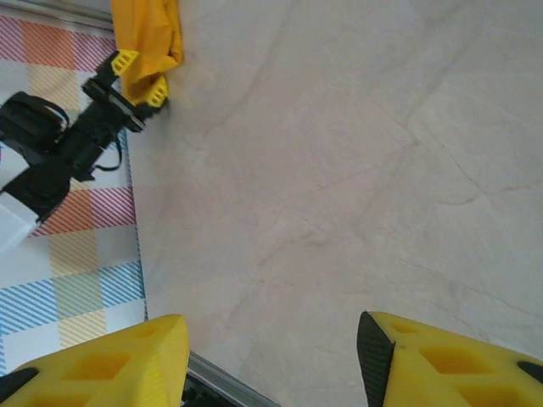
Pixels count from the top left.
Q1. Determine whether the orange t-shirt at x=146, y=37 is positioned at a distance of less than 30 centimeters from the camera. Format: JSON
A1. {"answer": false}

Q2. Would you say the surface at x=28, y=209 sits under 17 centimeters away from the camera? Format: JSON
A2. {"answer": false}

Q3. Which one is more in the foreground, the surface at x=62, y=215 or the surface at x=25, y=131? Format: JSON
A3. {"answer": "surface at x=25, y=131"}

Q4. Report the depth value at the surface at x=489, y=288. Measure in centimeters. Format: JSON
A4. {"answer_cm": 21.3}

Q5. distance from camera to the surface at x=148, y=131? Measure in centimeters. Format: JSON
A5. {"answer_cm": 62.2}

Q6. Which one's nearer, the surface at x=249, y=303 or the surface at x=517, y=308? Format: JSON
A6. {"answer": "surface at x=517, y=308"}

